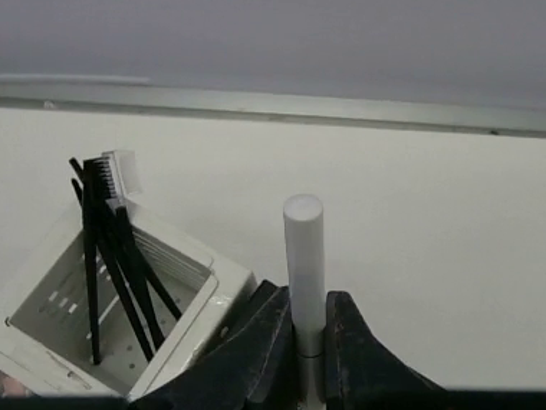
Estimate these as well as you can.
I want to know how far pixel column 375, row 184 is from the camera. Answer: The depth is 44.9 cm.
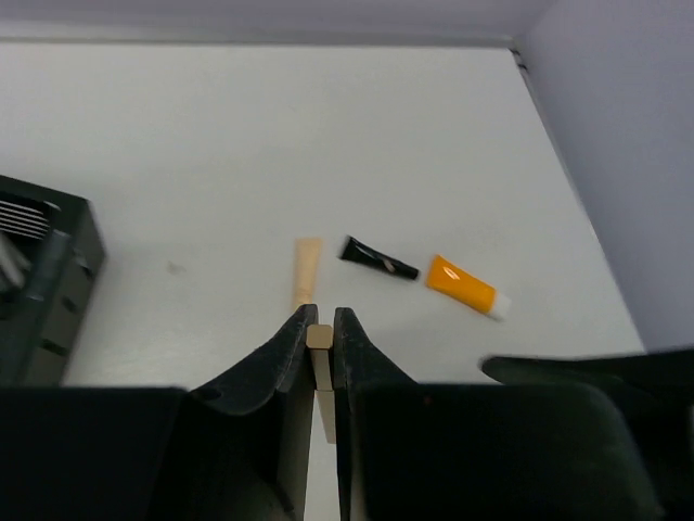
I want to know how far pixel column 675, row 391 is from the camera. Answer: The depth is 17.8 cm.
